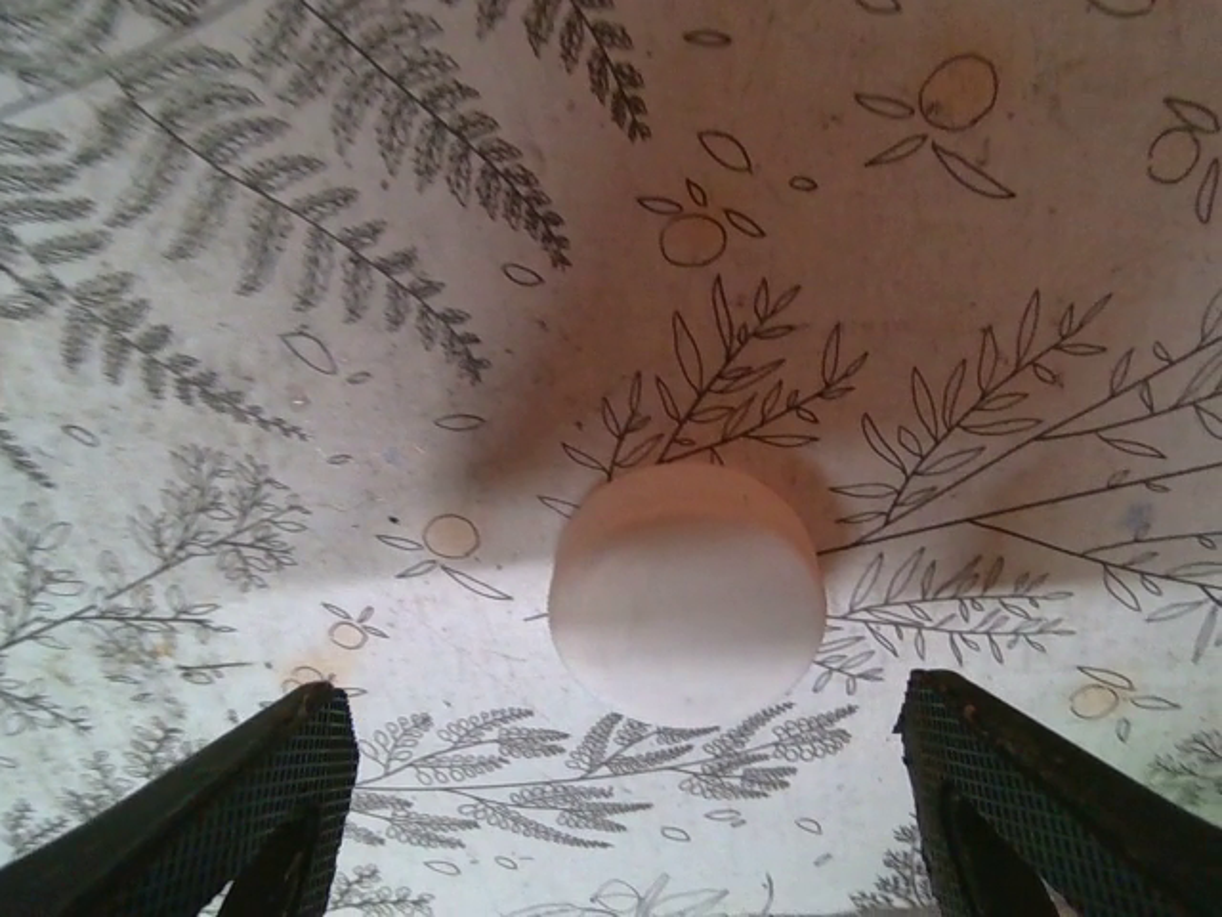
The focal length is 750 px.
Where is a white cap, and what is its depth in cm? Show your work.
Pixel: (688, 593)
Edges: (548, 593), (823, 593)
Size in the image = 823 - 548 = 275 px
Real size ≈ 3.9 cm
Depth = focal length · real size / size in the image = 750 · 3.9 / 275 = 10.6 cm
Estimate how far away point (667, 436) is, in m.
0.104
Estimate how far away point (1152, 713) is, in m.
0.121
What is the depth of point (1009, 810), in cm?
7.1
